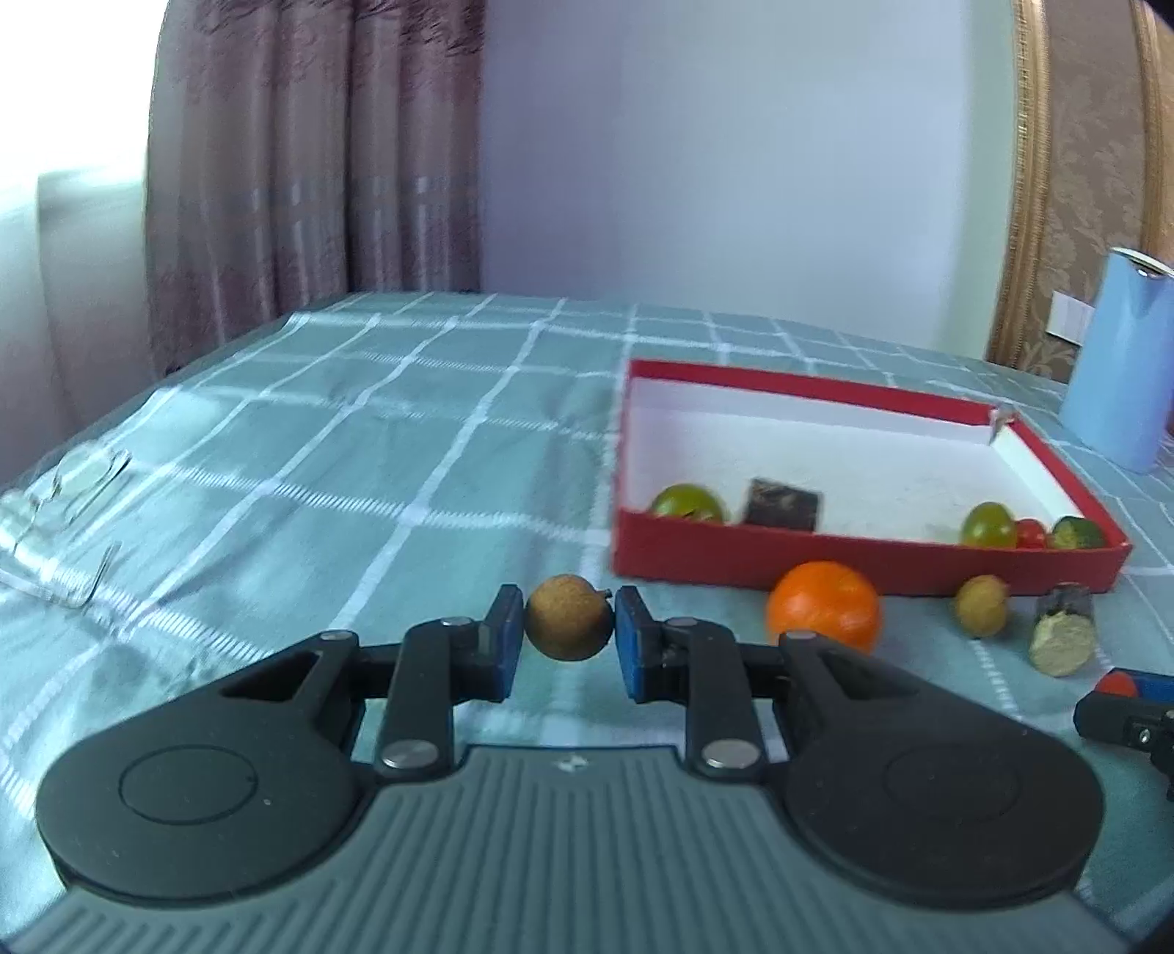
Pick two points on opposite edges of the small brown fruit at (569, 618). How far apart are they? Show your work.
Physical size: about 2.4 cm
Opposite edges: (569, 574), (569, 660)
Size in the image = 660 - 574 = 86 px
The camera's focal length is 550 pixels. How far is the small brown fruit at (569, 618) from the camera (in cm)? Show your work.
Depth = focal length * physical size / size in the image = 550 * 2.4 / 86 = 15.3 cm
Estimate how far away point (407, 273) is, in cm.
112.5
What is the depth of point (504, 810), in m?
0.05
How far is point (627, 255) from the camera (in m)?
1.16
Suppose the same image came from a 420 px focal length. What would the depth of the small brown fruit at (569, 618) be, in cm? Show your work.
Depth = focal length * physical size / size in the image = 420 * 2.4 / 86 = 11.7 cm
